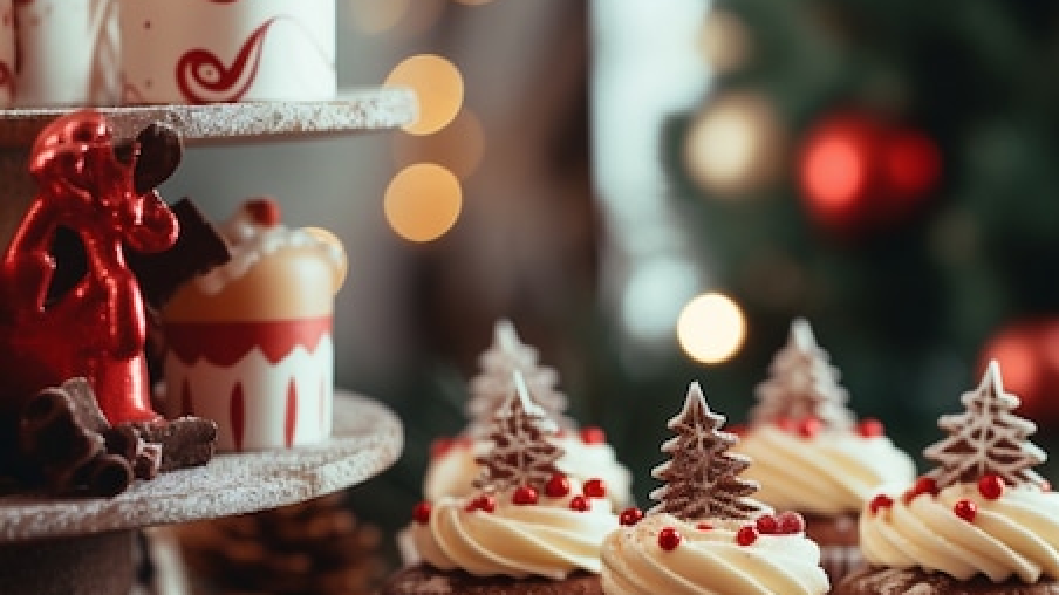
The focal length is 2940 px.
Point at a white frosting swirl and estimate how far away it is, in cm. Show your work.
Position in the image: (713, 570)
Opposite edges: (603, 561), (828, 582)
Apparent size = sqrt((828 - 603)**2 + (582 - 561)**2) = 226 px
Physical size ~ 6.0 cm
Depth = focal length * physical size / apparent size = 2940 * 6.0 / 226 = 78.1 cm
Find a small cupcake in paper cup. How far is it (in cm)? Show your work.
Position in the image: (258, 336)
Opposite edges: (240, 448), (277, 207)
Apparent size = sqrt((277 - 240)**2 + (448 - 207)**2) = 244 px
Physical size ~ 6.8 cm
Depth = focal length * physical size / apparent size = 2940 * 6.8 / 244 = 81.9 cm
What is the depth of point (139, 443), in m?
0.737
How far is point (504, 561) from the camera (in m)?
0.836
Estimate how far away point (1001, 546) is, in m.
0.821
